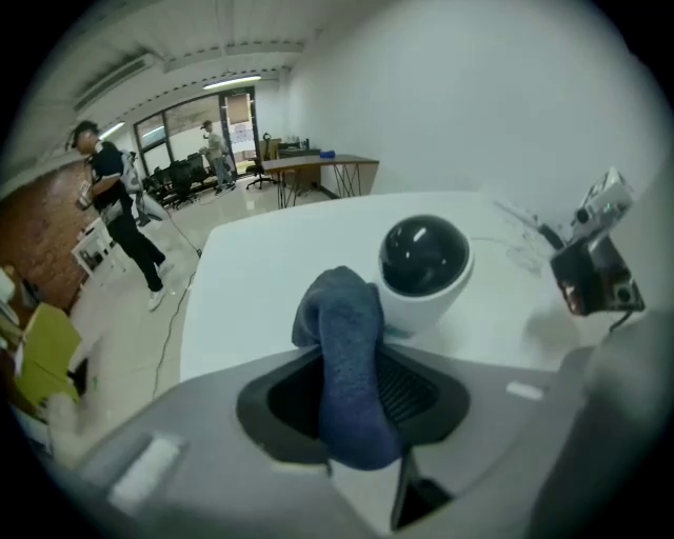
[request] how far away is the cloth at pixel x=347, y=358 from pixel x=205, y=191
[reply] 5165 mm.
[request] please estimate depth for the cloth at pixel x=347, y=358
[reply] 75 mm.
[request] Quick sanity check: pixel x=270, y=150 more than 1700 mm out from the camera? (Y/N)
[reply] Y.
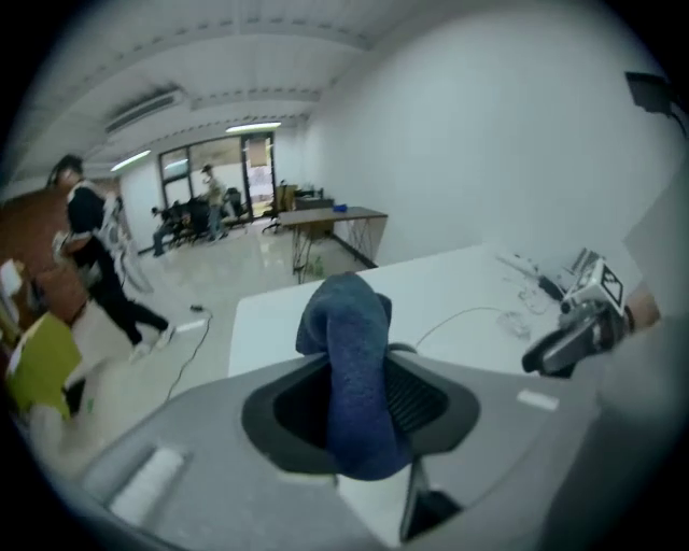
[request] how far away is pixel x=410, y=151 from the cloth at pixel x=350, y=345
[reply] 1563 mm.
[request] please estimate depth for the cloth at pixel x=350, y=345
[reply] 84 mm.
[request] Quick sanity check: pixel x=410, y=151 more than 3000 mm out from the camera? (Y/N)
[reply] N.
